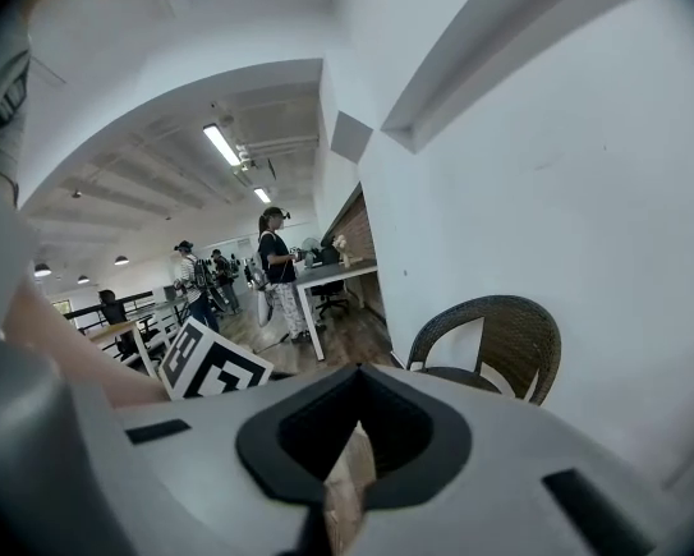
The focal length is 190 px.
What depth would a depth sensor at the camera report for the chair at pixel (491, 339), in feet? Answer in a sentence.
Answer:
The z-distance from the camera to the chair at pixel (491, 339) is 1.9 feet.
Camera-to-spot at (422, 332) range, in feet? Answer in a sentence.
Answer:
In this image, the depth of the spot at (422, 332) is roughly 2.5 feet.
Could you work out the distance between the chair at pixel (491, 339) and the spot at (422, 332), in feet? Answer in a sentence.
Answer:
A straight line from the chair at pixel (491, 339) to the spot at (422, 332) would be 0.9 feet long.
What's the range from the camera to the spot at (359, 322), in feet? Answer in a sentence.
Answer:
From where the picture was taken, the spot at (359, 322) is about 7.9 feet away.
